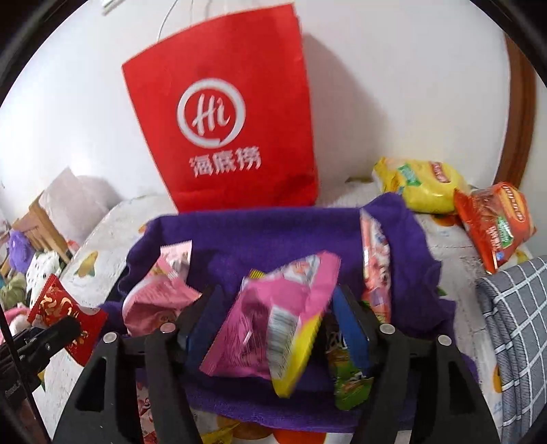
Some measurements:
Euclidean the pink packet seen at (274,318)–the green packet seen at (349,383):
7.2 cm.
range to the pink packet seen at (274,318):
11.3 cm.
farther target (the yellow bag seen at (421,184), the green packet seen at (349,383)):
The yellow bag.
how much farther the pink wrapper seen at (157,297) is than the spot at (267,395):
3.1 cm.
